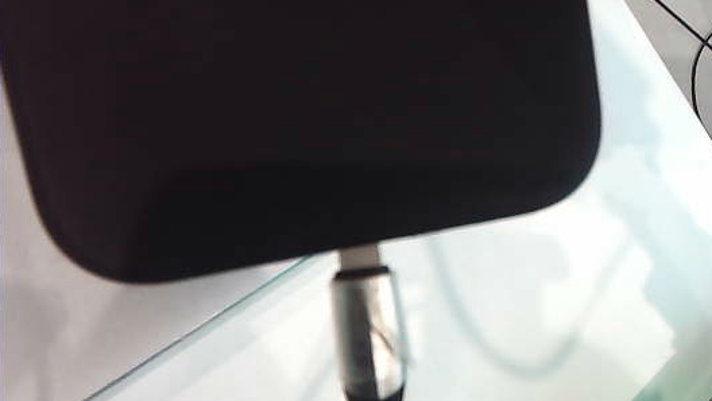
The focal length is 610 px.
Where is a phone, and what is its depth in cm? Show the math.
Pixel: (295, 84)
Opposite edges: (11, 101), (598, 101)
Span in pixels = 598 - 11 = 587 px
True span ≈ 7.5 cm
Depth = focal length × true span / span in pixels = 610 × 7.5 / 587 = 7.8 cm
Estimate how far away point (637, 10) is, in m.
1.375
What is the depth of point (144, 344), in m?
0.216
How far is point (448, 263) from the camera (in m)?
0.298
